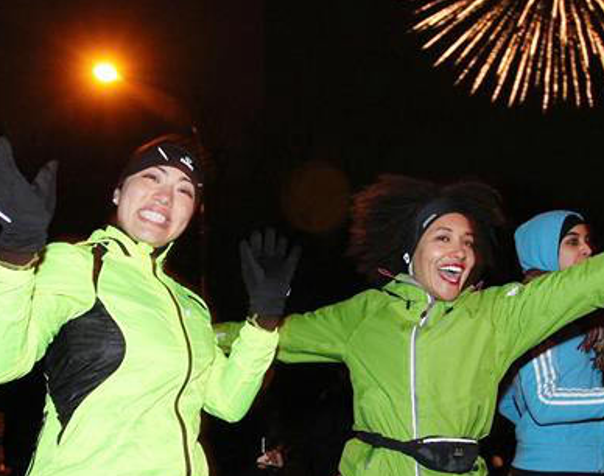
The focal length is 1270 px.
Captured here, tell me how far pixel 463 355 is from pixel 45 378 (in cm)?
128

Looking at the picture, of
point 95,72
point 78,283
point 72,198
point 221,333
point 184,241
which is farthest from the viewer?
point 72,198

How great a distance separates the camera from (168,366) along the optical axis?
3.40m

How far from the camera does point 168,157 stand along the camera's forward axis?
3.74 m

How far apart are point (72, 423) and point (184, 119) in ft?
44.4

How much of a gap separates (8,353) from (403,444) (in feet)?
4.20

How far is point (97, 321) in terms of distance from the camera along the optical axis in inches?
131

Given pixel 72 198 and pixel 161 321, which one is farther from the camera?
pixel 72 198

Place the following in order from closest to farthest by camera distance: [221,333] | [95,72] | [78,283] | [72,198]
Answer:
[78,283]
[221,333]
[95,72]
[72,198]

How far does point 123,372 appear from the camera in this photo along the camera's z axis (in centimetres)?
332

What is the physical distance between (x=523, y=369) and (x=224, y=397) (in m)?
1.42

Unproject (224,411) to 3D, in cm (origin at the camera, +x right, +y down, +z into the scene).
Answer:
(-22, 50, 362)

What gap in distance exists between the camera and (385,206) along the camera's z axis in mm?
4387

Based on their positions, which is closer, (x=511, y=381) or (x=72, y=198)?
(x=511, y=381)

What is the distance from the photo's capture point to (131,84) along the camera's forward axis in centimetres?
1683

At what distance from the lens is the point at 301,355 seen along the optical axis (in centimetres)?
428

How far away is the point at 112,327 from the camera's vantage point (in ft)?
10.9

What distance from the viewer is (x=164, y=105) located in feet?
55.6

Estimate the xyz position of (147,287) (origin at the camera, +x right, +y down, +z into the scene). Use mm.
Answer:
(-425, 135, 3496)

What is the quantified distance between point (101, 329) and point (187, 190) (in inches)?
23.5

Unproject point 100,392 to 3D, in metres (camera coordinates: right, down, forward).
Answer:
(-0.52, 0.40, 3.29)

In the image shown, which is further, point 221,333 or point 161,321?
point 221,333

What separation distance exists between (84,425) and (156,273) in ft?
1.71
